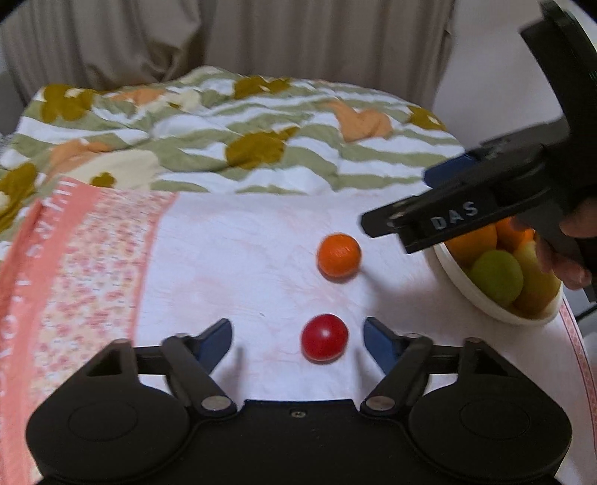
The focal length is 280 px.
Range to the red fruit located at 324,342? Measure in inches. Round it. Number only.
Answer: 7
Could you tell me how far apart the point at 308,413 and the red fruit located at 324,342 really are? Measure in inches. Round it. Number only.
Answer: 5
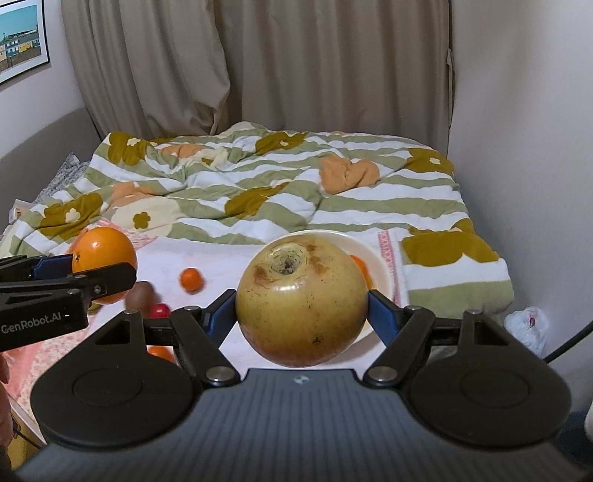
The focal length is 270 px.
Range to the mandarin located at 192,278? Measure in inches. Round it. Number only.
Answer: 15
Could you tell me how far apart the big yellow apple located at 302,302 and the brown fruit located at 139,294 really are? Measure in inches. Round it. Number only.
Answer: 14
